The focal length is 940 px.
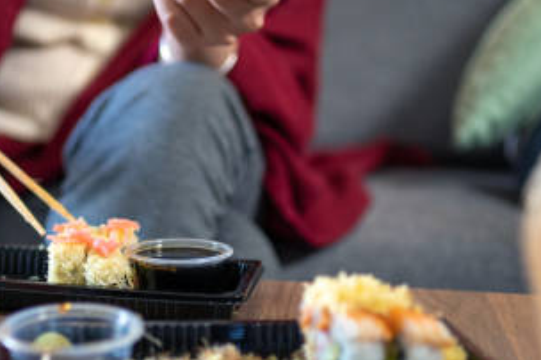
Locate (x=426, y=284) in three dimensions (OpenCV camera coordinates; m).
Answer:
(0.21, 0.14, 1.29)

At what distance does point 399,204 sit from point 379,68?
0.40m

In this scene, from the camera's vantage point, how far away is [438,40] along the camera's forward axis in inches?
70.4

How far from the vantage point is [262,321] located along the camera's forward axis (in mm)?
696

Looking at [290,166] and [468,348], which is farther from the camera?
[290,166]

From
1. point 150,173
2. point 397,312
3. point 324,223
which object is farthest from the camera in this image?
point 324,223

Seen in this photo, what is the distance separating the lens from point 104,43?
1389 millimetres

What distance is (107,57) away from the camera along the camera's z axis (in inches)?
54.9

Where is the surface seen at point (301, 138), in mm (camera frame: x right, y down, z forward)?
(45, -61, 1393)

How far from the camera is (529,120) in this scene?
5.09ft

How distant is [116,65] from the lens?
1343mm

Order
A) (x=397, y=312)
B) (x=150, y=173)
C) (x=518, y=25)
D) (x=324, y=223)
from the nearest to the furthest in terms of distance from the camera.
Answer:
(x=397, y=312), (x=150, y=173), (x=324, y=223), (x=518, y=25)

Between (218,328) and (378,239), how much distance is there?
672mm

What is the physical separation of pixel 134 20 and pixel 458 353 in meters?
0.94

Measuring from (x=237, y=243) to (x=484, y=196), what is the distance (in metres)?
0.56

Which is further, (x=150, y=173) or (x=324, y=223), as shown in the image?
(x=324, y=223)

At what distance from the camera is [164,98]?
107 centimetres

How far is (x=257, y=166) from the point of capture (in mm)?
1275

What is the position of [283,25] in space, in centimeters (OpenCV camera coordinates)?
(2, -24, 145)

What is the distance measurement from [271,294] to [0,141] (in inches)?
22.2

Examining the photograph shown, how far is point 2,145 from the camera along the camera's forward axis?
1.24 metres

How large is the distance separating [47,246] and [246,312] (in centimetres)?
22

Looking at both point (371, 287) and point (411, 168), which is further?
point (411, 168)
